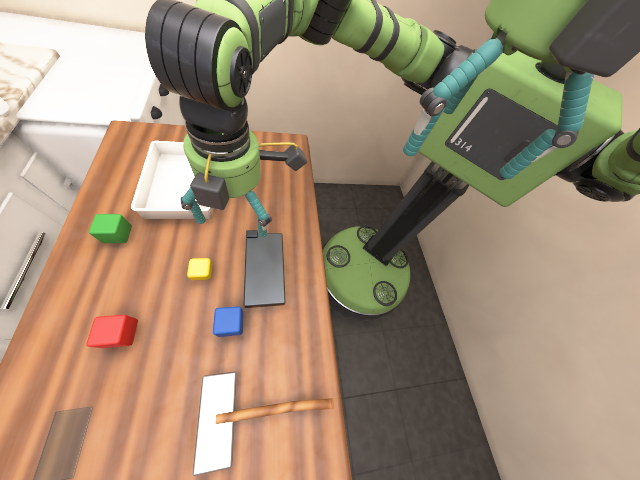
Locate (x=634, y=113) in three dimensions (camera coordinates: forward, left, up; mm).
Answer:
(716, -971, 390)

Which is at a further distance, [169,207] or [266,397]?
[169,207]

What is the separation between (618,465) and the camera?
763 millimetres

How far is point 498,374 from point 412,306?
1.691 ft

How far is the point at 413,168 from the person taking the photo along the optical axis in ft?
5.978

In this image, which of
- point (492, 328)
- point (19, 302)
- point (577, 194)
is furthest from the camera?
point (492, 328)

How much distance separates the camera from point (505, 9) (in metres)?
0.144

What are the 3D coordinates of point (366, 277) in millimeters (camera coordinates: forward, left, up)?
(1289, -258, -208)

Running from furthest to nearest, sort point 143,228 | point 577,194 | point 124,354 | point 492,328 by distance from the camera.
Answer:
point 492,328 → point 577,194 → point 143,228 → point 124,354

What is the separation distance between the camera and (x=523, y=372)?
3.436ft

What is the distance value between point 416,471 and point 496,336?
2.499ft

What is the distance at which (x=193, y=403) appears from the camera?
418 mm

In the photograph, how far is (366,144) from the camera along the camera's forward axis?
158.1 centimetres

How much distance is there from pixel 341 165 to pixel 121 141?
1320mm

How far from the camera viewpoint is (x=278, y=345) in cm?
48.6

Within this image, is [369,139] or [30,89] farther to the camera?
[369,139]

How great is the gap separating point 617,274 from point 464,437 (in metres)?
1.056

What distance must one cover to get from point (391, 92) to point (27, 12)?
1538 mm

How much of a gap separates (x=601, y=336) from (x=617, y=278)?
0.209 m

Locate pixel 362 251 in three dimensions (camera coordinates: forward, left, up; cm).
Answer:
(136.3, -25.0, -6.8)

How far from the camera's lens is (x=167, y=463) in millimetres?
377

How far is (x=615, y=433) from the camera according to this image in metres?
0.768

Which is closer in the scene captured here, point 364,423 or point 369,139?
point 364,423
